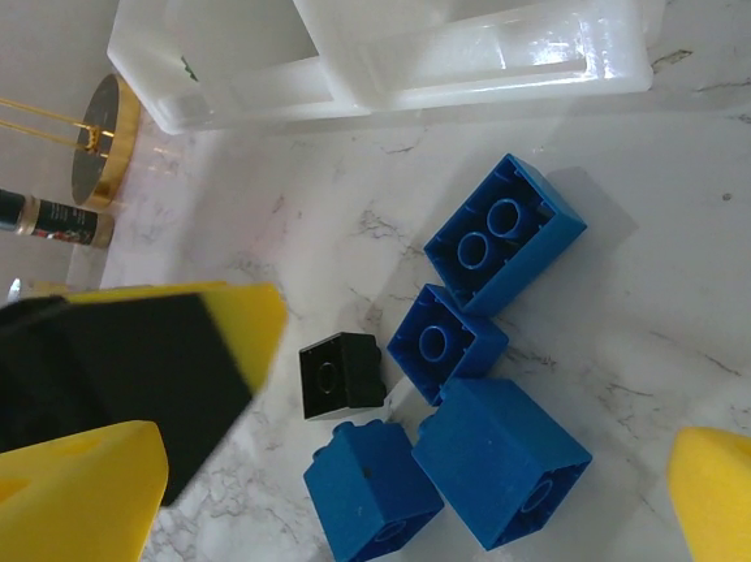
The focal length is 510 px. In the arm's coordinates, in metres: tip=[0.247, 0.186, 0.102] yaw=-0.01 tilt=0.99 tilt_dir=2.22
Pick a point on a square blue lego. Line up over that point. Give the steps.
Square blue lego: at (499, 458)
Spot straight below the gripper: (617, 434)
Error right in the image ≈ -0.022 m
Error up in the image ≈ -0.006 m
Image right, in the arm's axes = (cos(yaw), sin(yaw)) = (cos(-0.01), sin(-0.01)) = (1.000, -0.010)
Image up, in the arm's axes = (-sin(yaw), cos(yaw)) = (0.010, 1.000)
Move = error right × image right + error up × image up = -0.022 × (1.000, -0.010) + (-0.006) × (0.010, 1.000) = (-0.022, -0.006) m
Goal = tip + move = (0.247, 0.186) + (-0.022, -0.006) = (0.225, 0.180) m
Distance to move = √((-0.022)² + (-0.006)²) = 0.023 m
Lined up before the move (within 0.02 m)? 0.023 ≥ 0.02, so no
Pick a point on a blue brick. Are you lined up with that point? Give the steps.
Blue brick: at (371, 493)
Spot straight below the gripper: (617, 434)
Error right in the image ≈ -0.076 m
Error up in the image ≈ -0.021 m
Image right, in the arm's axes = (cos(yaw), sin(yaw)) = (cos(-0.01), sin(-0.01)) = (1.000, -0.010)
Image up, in the arm's axes = (-sin(yaw), cos(yaw)) = (0.010, 1.000)
Move = error right × image right + error up × image up = -0.076 × (1.000, -0.010) + (-0.021) × (0.010, 1.000) = (-0.076, -0.020) m
Goal = tip + move = (0.247, 0.186) + (-0.076, -0.020) = (0.171, 0.166) m
Distance to move = √((-0.076)² + (-0.020)²) = 0.079 m
Lined up (within 0.02 m)? 0.079 ≥ 0.02, so no
